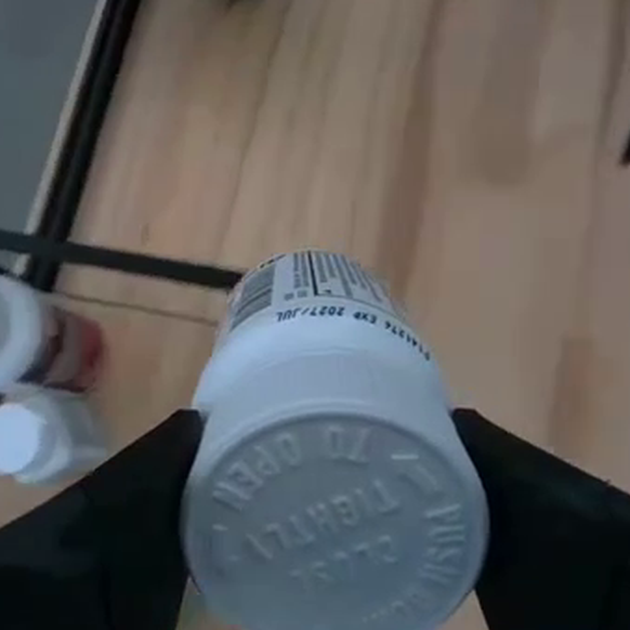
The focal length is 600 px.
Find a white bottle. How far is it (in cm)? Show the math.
Location: (326, 446)
Edges: (200, 442), (476, 475)
Span in pixels = √((476 - 200)² + (475 - 442)²) = 278 px
True span ≈ 3.8 cm
Depth = focal length · true span / span in pixels = 600 · 3.8 / 278 = 8.2 cm
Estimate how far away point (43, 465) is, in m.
0.332
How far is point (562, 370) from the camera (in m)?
0.410
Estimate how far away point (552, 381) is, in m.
0.410
